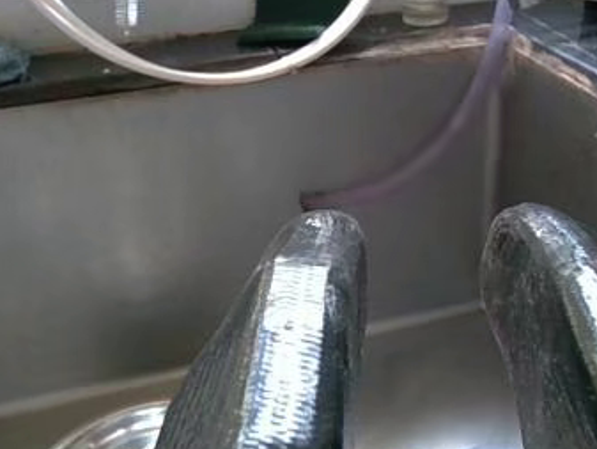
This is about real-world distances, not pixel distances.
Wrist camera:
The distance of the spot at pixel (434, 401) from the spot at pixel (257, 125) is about 0.225 metres.
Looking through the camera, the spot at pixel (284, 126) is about 0.467 metres away.
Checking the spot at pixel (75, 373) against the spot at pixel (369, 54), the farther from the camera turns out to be the spot at pixel (75, 373).
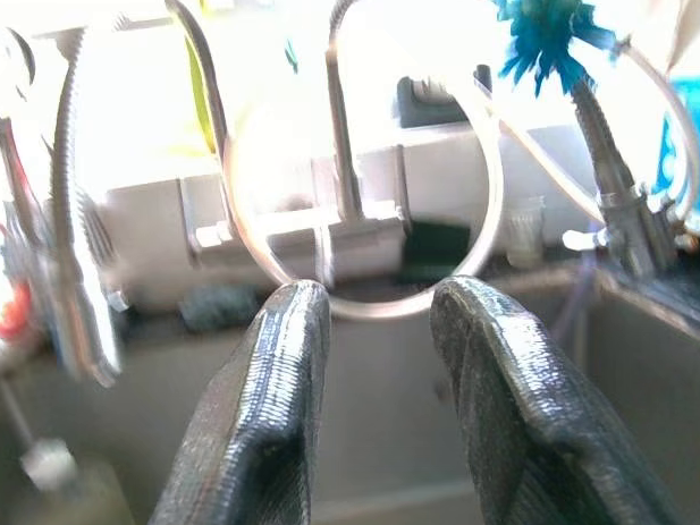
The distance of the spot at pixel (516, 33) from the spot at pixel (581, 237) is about 0.125 metres.
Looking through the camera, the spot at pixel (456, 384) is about 0.090 metres away.
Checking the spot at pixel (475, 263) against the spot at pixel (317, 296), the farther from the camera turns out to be the spot at pixel (475, 263).
